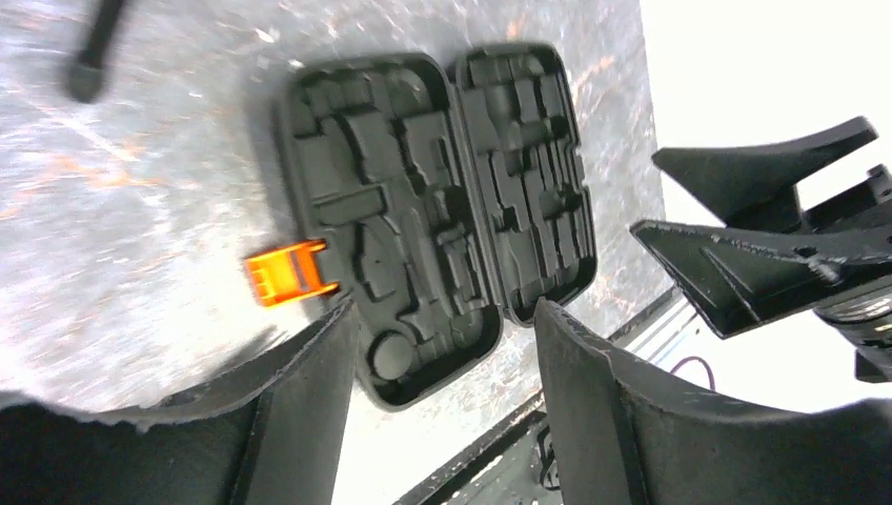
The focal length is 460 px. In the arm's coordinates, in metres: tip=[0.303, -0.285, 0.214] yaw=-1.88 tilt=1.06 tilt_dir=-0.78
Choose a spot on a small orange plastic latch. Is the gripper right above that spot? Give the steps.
Small orange plastic latch: at (283, 273)
Where the gripper would land: (267, 286)
Gap right in the picture ≈ 0.010 m
Gap up in the picture ≈ 0.009 m
Picture right, in the arm's axes = (cos(yaw), sin(yaw)) = (cos(-1.88), sin(-1.88)) = (-0.304, -0.953)
Picture up, in the arm's axes = (-sin(yaw), cos(yaw)) = (0.953, -0.304)
Move = gap right × picture right + gap up × picture up = 0.010 × (-0.304, -0.953) + 0.009 × (0.953, -0.304) = (0.006, -0.012) m
New position = tip + move = (0.303, -0.285) + (0.006, -0.012) = (0.309, -0.297) m
Length of the move = √(0.006² + (-0.012)²) = 0.013 m
Lined up (within 0.02 m)? 0.013 < 0.02, so yes
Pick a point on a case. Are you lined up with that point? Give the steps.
Case: at (431, 163)
Where the gripper would land: (267, 286)
Gap right in the picture ≈ 0.118 m
Gap up in the picture ≈ 0.092 m
Picture right, in the arm's axes = (cos(yaw), sin(yaw)) = (cos(-1.88), sin(-1.88)) = (-0.304, -0.953)
Picture up, in the arm's axes = (-sin(yaw), cos(yaw)) = (0.953, -0.304)
Move = gap right × picture right + gap up × picture up = 0.118 × (-0.304, -0.953) + 0.092 × (0.953, -0.304) = (0.052, -0.140) m
New position = tip + move = (0.303, -0.285) + (0.052, -0.140) = (0.355, -0.425) m
Length of the move = √(0.052² + (-0.140)²) = 0.149 m
Lined up (within 0.02 m)? 0.149 ≥ 0.02, so no
